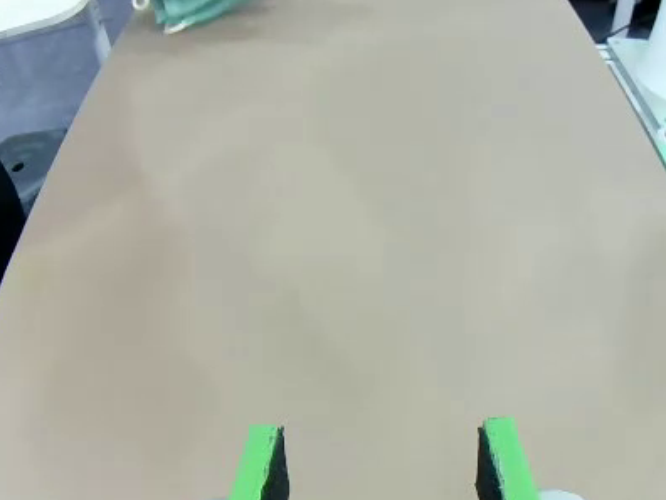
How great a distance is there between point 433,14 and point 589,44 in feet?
0.64

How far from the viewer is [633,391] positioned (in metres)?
0.37

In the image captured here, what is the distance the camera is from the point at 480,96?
59.2 centimetres

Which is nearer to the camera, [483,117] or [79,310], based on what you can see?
[79,310]

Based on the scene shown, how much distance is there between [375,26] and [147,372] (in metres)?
0.49

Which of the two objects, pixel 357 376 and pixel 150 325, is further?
pixel 150 325

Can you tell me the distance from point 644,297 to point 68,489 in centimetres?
43.3

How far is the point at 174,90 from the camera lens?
64.8 centimetres

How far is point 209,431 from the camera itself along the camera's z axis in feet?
1.25

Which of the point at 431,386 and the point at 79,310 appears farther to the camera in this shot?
the point at 79,310

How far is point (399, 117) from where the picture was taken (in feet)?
1.90

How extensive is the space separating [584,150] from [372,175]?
0.20 meters

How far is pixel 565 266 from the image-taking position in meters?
0.44

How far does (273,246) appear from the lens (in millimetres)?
480

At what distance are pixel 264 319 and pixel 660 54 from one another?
698mm

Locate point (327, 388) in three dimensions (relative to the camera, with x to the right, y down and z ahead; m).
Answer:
(-0.004, 0.090, 0.394)

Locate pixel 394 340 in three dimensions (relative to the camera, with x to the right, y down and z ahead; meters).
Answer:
(0.042, 0.062, 0.414)

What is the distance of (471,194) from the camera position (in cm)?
50.1

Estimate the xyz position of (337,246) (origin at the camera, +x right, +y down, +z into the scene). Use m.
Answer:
(0.003, -0.003, 0.474)

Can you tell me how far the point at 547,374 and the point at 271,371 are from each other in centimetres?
18.6

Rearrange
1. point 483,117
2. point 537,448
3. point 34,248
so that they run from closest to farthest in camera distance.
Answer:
point 537,448, point 34,248, point 483,117

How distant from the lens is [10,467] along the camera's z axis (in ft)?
1.22

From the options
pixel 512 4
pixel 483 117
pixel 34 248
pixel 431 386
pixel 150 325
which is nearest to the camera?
pixel 431 386
